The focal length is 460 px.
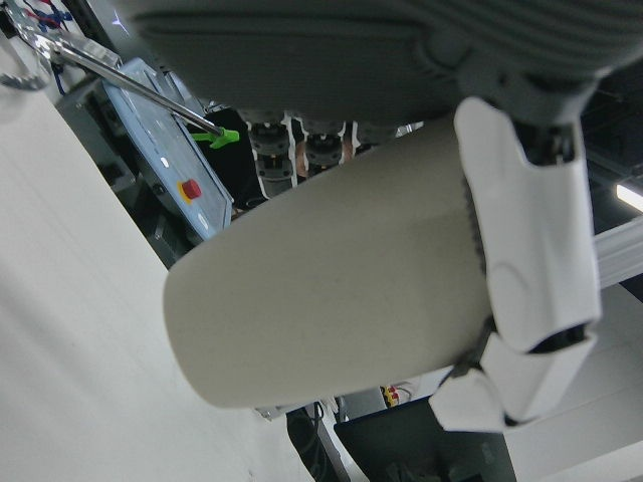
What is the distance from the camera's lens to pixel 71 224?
39.7cm

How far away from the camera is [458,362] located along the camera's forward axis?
111 millimetres

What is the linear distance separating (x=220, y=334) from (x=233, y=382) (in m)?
0.014

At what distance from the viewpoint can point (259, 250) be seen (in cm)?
11.6

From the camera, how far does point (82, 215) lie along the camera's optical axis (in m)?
0.418

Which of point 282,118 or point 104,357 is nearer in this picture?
point 282,118

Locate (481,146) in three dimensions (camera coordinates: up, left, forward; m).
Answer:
(0.015, -0.026, 0.075)

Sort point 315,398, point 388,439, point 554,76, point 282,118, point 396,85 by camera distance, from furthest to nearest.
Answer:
point 388,439 → point 282,118 → point 315,398 → point 396,85 → point 554,76

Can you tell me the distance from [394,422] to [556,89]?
3.139ft

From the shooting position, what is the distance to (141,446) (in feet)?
1.202

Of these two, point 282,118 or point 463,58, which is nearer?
point 463,58

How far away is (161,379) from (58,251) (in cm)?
14.9

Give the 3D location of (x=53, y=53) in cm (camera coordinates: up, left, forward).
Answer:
(18.0, 26.1, 44.8)

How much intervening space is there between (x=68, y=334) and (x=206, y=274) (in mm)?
271

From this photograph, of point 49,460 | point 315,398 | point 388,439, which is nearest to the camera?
point 315,398

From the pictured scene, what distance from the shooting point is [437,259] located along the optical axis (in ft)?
0.331

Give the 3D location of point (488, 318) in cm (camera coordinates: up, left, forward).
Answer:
(-1.6, -3.4, 9.5)

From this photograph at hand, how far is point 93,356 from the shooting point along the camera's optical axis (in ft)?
1.163

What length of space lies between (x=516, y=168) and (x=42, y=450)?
31.7 cm

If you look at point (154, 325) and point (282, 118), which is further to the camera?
point (154, 325)

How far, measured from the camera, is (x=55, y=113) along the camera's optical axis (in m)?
0.444

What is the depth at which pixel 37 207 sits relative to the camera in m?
0.363

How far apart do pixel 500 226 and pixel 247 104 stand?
0.176ft
